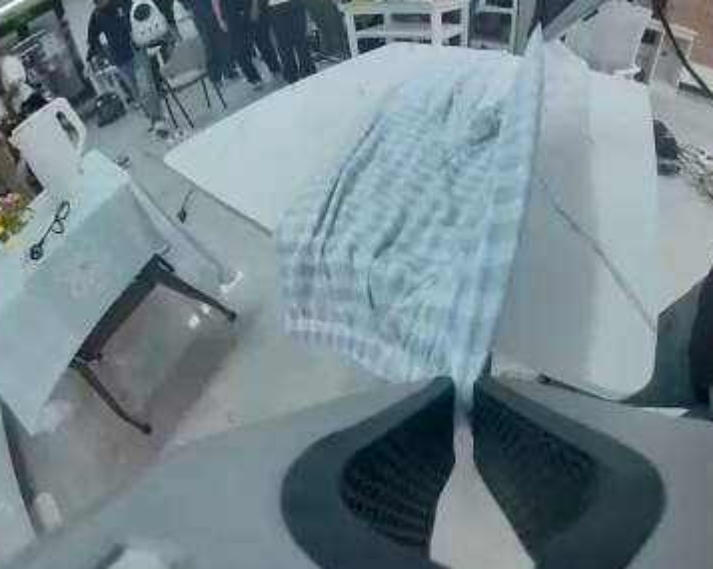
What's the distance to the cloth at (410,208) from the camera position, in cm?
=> 25.8 centimeters
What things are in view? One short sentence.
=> In view are a gripper, a checked cloth, tables, chairs, a white pitcher, glasses, flowers, cables and several people.
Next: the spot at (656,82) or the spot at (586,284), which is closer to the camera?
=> the spot at (586,284)
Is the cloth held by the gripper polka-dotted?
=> No, the cloth held by the gripper has a checked pattern.
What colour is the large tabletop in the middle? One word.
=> White.
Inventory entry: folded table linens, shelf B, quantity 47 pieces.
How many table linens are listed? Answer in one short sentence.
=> The entry lists 47 pieces of table linen.
